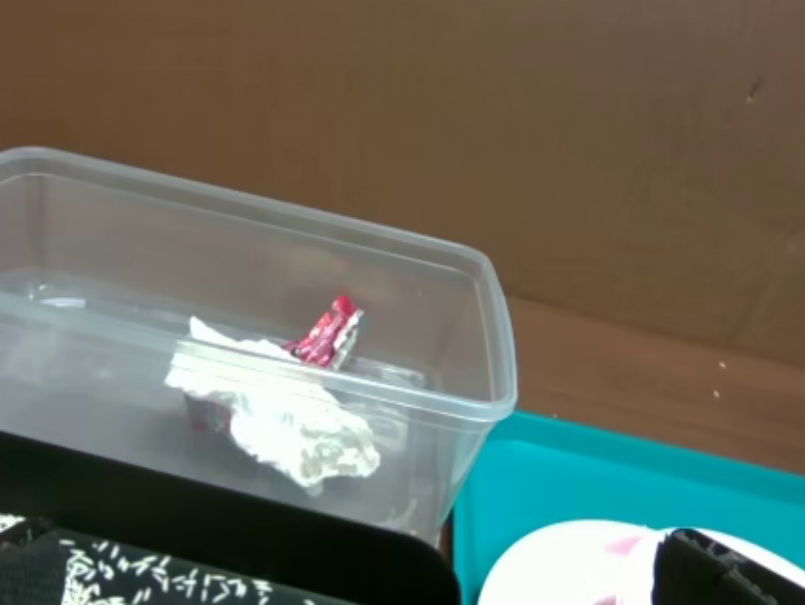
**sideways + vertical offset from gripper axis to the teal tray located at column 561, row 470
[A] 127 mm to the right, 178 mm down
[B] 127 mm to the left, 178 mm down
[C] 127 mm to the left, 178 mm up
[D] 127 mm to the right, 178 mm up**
[A] 127 mm to the right, 178 mm down

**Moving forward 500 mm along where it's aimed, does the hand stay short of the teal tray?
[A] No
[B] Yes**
[A] No

